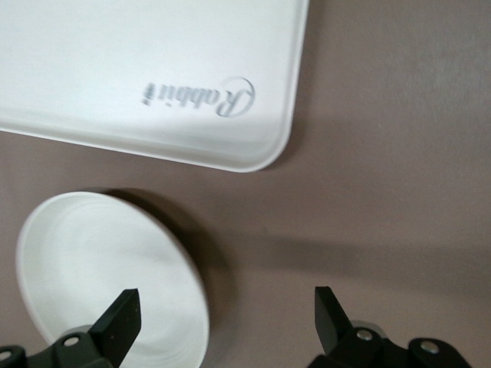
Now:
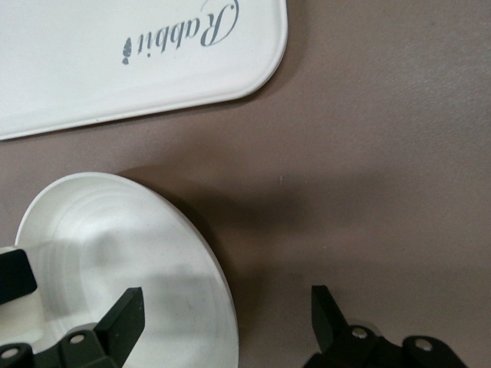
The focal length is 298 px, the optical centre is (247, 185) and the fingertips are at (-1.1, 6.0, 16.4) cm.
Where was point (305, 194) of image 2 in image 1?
[286, 245]
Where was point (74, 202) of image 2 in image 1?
[76, 206]
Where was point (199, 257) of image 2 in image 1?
[186, 272]
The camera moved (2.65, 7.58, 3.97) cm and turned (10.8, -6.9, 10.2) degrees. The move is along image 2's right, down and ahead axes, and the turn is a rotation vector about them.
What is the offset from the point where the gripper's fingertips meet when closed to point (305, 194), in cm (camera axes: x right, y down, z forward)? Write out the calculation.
Same point in image 1: (286, 245)
Lens distortion: small
Without the rotation = (286, 245) rotated by (-10.8, 6.9, -10.2) degrees = (343, 297)
Parallax in y = 297 - 194 = 103 px
Pixels from centre = 297 - 185 = 112 px
Depth = (focal length × move down - pixels from centre × move ahead) / parallax = (298 × 7.58 - 112 × 3.97) / 103 = (2258.84 - 444.64) / 103 = 1814.2 / 103 = 17.6 cm
Right of the camera = (x - centre x) × depth / focal length = (305 - 247) × 17.6 / 298 = 3.4 cm
Down from the camera = (y - centre y) × depth / focal length = (194 - 185) × 17.6 / 298 = 0.5 cm
Offset = (right, down, depth) - fingertips = (3.4, 0.5, 17.6) - (-1.1, 6.0, 16.4) = (4.5, -5.5, 1.2) cm
Is that point where the fingertips would close? no
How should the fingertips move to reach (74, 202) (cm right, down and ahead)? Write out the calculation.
Same point in image 1: (76, 206)
Lens distortion: small
Without the rotation = (76, 206) rotated by (-10.8, 6.9, -10.2) degrees = (126, 287)
Parallax in y = 287 - 202 = 85 px
Pixels from centre = 287 - 185 = 102 px
Depth = (focal length × move down - pixels from centre × move ahead) / parallax = (298 × 7.58 - 102 × 3.97) / 85 = (2258.84 - 404.94) / 85 = 1853.9 / 85 = 21.8 cm
Right of the camera ≈ -12.8 cm
Down from the camera ≈ 1.2 cm
Offset = (right, down, depth) - fingertips = (-12.8, 1.2, 21.8) - (-1.1, 6.0, 16.4) = (-11.7, -4.8, 5.4) cm
Is that point where the fingertips would close? no
